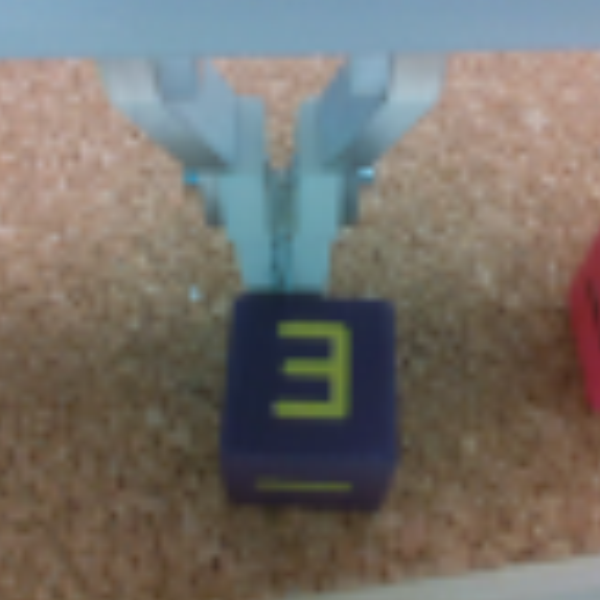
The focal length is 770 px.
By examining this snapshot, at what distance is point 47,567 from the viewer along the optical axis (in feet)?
0.55

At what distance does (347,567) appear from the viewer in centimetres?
16.7

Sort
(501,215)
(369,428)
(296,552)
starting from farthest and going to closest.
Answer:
1. (501,215)
2. (296,552)
3. (369,428)

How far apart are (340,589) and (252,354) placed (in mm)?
55

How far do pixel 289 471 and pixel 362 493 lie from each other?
2.0cm

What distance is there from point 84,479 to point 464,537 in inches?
3.40

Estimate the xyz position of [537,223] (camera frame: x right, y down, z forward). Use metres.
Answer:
(0.066, -0.021, 0.213)

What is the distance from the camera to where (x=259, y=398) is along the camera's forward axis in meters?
0.15

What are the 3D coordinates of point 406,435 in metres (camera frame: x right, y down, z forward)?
(0.025, 0.032, 0.182)

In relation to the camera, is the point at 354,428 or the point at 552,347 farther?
the point at 552,347

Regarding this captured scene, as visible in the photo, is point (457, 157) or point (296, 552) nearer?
point (296, 552)

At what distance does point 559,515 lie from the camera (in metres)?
0.17

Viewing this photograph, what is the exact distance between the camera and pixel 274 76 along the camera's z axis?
0.792 feet

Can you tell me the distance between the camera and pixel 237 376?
15.1 cm

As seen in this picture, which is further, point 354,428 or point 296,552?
point 296,552

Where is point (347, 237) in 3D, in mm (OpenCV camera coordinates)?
(13, -17, 210)

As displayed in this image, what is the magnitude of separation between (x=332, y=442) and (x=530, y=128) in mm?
132

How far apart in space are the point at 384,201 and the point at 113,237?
7.6 cm

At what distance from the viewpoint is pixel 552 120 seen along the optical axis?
0.760 feet

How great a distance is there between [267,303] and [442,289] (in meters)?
0.06

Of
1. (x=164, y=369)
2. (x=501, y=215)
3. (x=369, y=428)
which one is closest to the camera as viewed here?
(x=369, y=428)

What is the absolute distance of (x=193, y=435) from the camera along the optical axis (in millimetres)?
182

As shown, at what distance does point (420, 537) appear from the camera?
0.17m
